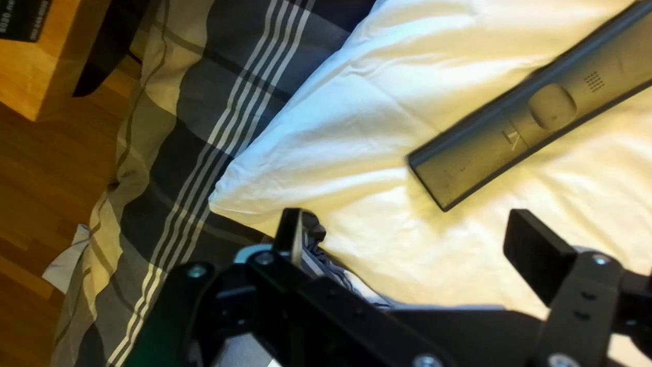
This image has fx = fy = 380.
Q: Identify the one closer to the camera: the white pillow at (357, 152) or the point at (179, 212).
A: the white pillow at (357, 152)
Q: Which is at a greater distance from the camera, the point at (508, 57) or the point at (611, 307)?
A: the point at (508, 57)
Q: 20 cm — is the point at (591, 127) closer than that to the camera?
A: no
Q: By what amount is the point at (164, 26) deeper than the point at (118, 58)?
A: ~5.8 cm
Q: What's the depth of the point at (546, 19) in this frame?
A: ~26.0 cm
